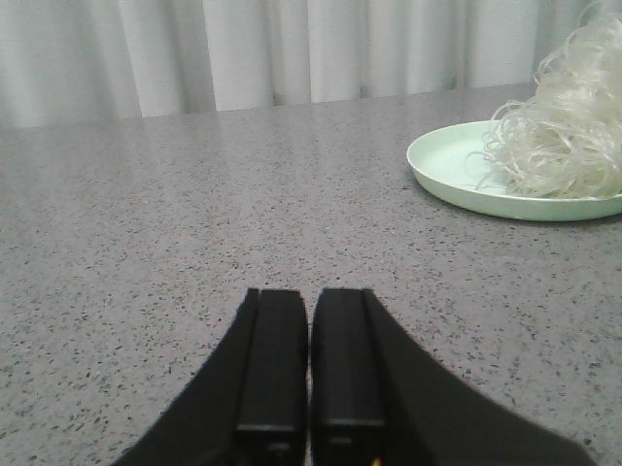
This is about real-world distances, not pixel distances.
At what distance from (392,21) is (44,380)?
61.5 cm

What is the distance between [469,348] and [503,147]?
0.596 feet

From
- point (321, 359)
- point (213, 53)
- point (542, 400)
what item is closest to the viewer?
point (321, 359)

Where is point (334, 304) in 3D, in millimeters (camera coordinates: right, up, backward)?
(5, -21, -108)

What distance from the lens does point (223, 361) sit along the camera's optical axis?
0.274 feet

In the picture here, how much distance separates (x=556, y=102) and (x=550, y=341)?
0.559 ft

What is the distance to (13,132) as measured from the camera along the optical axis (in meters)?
0.669

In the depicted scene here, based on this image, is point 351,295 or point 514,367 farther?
point 514,367

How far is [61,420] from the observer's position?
0.639 feet

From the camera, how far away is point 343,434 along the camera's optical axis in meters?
0.075

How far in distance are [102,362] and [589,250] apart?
10.49 inches

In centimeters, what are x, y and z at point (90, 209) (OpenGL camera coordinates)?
(-18.2, 0.2, -39.5)

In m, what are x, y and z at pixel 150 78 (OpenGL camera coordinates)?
(-0.224, 0.185, -0.664)

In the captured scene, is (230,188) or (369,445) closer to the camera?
(369,445)

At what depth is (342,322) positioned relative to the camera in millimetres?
101

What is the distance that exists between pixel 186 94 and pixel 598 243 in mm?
582

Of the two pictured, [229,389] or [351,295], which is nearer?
[229,389]

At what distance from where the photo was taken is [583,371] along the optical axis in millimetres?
195

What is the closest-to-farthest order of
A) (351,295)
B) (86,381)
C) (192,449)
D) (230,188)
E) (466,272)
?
(192,449), (351,295), (86,381), (466,272), (230,188)

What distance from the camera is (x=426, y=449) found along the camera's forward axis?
0.061m

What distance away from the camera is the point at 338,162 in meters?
0.447

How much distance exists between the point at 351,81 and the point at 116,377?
55.7 centimetres

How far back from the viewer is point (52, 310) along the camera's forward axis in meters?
0.267
